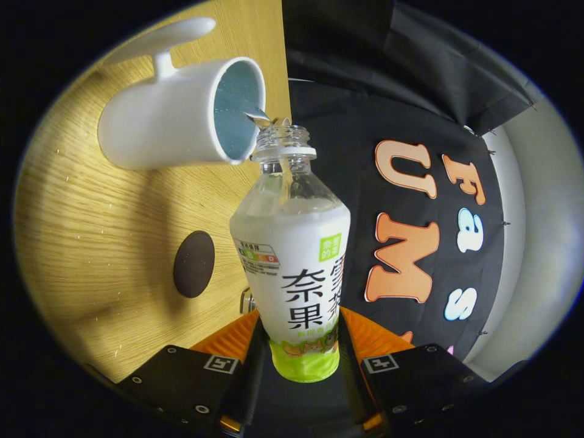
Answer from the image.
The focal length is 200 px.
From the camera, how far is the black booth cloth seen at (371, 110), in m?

0.786 m

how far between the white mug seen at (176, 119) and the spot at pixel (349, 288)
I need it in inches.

25.8 in

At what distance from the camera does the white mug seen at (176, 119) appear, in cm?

5.4 cm

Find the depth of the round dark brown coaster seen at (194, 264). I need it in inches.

9.5 in

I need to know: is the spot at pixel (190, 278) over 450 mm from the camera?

no

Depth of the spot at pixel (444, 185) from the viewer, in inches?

27.5 in

